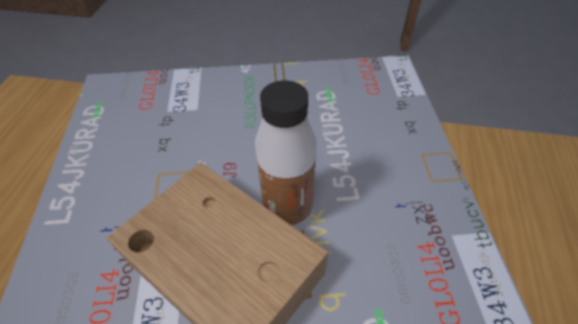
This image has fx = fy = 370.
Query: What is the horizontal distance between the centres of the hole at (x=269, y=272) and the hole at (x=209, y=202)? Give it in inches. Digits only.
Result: 3.0
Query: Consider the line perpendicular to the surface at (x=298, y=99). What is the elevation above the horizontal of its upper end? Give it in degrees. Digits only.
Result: 89
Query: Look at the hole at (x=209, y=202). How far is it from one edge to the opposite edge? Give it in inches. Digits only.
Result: 0.4
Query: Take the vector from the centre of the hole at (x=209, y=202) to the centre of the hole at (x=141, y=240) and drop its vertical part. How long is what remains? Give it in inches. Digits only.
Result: 2.2
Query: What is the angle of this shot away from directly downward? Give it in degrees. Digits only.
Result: 40
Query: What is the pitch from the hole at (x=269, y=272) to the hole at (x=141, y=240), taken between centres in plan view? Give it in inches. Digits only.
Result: 3.9
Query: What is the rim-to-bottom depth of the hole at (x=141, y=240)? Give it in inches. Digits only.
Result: 0.9
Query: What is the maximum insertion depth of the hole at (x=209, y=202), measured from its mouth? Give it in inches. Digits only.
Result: 0.2
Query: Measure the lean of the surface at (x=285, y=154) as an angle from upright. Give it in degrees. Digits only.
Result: 18
